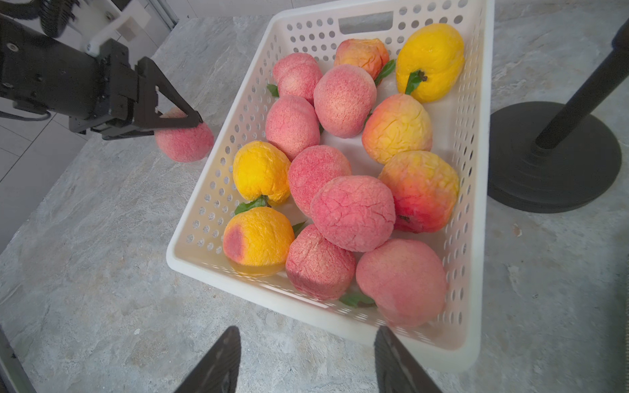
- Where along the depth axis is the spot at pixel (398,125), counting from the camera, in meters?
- 0.221 meters or so.
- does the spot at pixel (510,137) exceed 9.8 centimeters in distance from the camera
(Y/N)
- Y
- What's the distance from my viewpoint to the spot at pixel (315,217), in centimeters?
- About 18.0 centimeters.
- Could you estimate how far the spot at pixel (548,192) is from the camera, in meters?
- About 0.213 meters.
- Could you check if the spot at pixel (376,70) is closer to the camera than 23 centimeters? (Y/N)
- N
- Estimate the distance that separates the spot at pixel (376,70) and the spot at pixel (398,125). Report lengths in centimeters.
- Around 10.8 centimeters.
